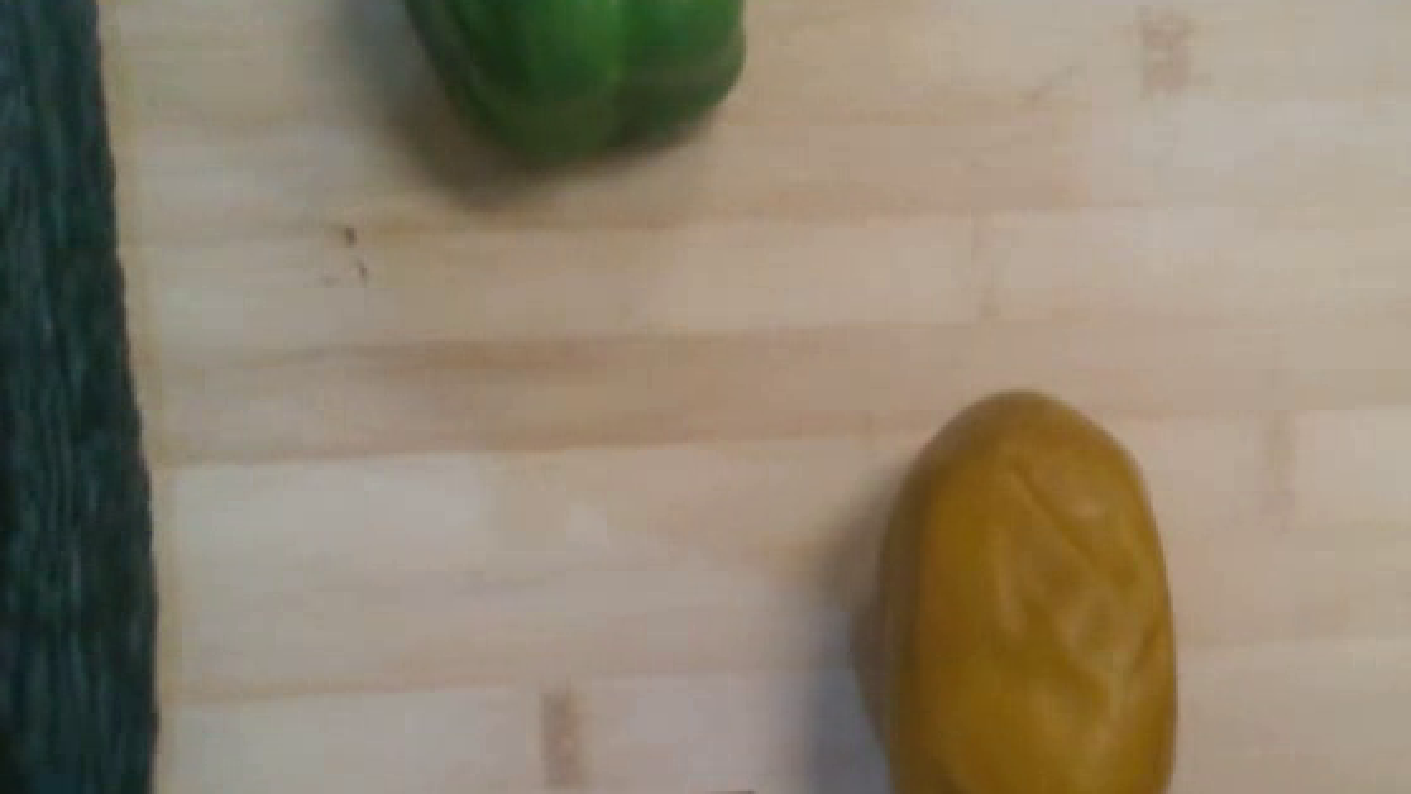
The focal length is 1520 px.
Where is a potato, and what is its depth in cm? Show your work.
Location: (1032, 635)
Edges: (876, 646), (1174, 646)
Size in the image = 1174 - 876 = 298 px
Physical size ≈ 5.2 cm
Depth = focal length · physical size / size in the image = 1520 · 5.2 / 298 = 26.5 cm
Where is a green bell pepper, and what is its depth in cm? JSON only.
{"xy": [575, 46], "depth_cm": 28.3}
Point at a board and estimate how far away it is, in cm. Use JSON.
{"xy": [506, 471], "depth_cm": 31.3}
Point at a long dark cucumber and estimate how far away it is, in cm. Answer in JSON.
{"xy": [67, 598], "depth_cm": 28.5}
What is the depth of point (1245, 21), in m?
0.345
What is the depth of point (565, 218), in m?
0.324
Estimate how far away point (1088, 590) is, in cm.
26.3
